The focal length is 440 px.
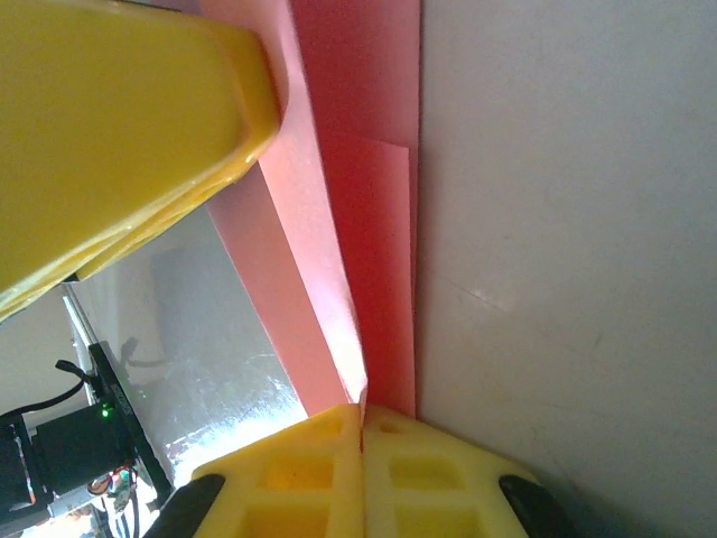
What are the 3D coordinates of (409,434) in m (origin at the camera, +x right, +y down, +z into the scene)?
(0.009, 0.029, 0.077)

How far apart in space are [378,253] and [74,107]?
4.6cm

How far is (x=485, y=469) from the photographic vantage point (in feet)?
0.216

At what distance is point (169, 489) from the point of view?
331mm

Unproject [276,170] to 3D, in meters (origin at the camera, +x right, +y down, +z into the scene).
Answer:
(-0.016, -0.019, 0.086)

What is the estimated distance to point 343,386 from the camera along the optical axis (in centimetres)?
9.8

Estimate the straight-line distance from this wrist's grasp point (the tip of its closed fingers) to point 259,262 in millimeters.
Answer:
50

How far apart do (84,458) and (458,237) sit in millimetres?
413

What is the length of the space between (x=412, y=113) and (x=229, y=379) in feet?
0.431

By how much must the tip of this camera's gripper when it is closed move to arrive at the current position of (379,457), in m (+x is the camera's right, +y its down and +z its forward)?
(0.002, -0.004, -0.025)

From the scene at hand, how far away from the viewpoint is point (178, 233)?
0.548ft

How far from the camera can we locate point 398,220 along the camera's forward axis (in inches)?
2.75

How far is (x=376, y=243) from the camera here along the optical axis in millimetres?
73

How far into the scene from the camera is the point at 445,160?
6.5 cm

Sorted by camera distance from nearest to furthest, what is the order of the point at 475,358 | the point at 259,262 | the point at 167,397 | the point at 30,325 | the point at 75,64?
the point at 75,64 < the point at 475,358 < the point at 259,262 < the point at 167,397 < the point at 30,325

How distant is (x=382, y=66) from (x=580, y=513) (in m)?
0.070

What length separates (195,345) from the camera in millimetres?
187

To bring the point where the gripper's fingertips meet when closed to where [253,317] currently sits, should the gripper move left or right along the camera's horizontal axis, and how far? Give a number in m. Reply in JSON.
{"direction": "left", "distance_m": 0.032}

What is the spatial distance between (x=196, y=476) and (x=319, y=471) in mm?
19

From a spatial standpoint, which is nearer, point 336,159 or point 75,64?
point 75,64

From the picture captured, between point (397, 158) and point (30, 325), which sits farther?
point (30, 325)

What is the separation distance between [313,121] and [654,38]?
0.044 metres

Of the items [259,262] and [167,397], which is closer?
[259,262]

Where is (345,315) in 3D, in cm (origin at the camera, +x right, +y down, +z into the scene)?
(-0.2, 0.9, 8.5)

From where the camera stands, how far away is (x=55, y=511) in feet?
1.156

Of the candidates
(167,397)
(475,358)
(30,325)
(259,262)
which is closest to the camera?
(475,358)

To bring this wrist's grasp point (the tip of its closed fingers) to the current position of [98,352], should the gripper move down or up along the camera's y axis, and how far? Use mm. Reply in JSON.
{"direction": "down", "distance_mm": 51}
